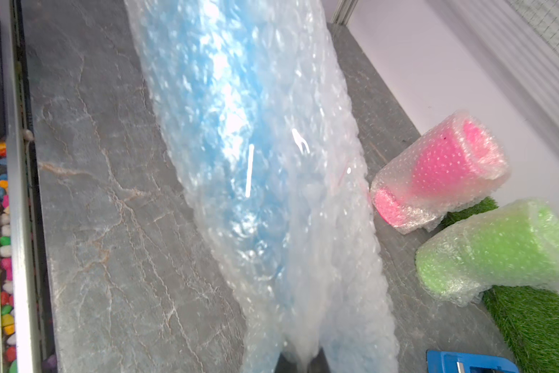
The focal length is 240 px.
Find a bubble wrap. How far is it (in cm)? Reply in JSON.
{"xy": [451, 168], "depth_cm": 29.8}
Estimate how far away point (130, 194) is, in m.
0.285
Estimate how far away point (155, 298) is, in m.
0.250
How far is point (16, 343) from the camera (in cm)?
20.2
